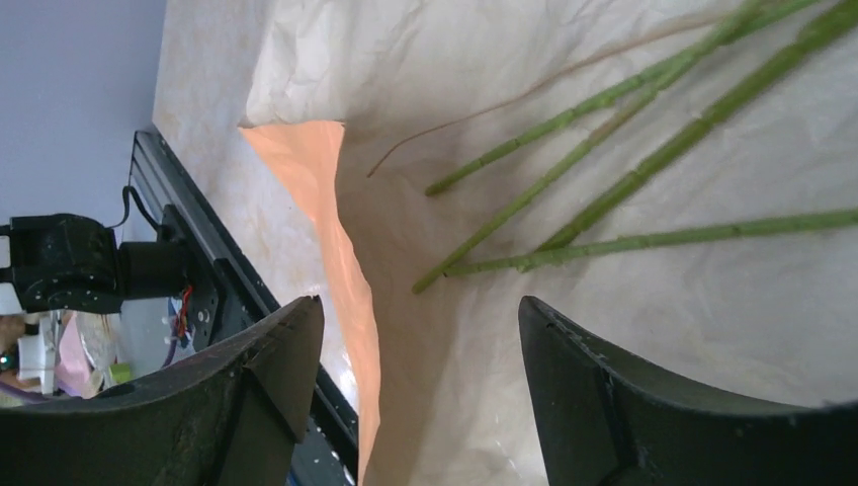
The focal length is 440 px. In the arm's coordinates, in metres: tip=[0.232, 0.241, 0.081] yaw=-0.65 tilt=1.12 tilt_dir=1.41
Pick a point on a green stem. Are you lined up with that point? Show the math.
Green stem: at (814, 222)
Going straight down, the gripper lands at: (522, 297)
Gap right in the image ≈ 0.101 m
Gap up in the image ≈ 0.027 m
Image right, in the arm's axes = (cos(yaw), sin(yaw)) = (cos(-0.65), sin(-0.65)) = (0.796, -0.605)
Image up, in the arm's axes = (-sin(yaw), cos(yaw)) = (0.605, 0.796)
Move = gap right × image right + gap up × image up = 0.101 × (0.796, -0.605) + 0.027 × (0.605, 0.796) = (0.097, -0.040) m
Goal = tip + move = (0.232, 0.241) + (0.097, -0.040) = (0.329, 0.201) m
Distance to move = √(0.097² + (-0.040)²) = 0.105 m
Lined up (within 0.02 m)? 0.105 ≥ 0.02, so no
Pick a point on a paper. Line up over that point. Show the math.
Paper: at (734, 311)
Going straight down, the gripper lands at: (522, 297)
Gap right in the image ≈ 0.081 m
Gap up in the image ≈ 0.000 m
Image right, in the arm's axes = (cos(yaw), sin(yaw)) = (cos(-0.65), sin(-0.65)) = (0.796, -0.605)
Image up, in the arm's axes = (-sin(yaw), cos(yaw)) = (0.605, 0.796)
Move = gap right × image right + gap up × image up = 0.081 × (0.796, -0.605) + 0.000 × (0.605, 0.796) = (0.064, -0.049) m
Goal = tip + move = (0.232, 0.241) + (0.064, -0.049) = (0.296, 0.192) m
Distance to move = √(0.064² + (-0.049)²) = 0.081 m
Lined up already (within 0.02 m)? 0.081 ≥ 0.02, so no
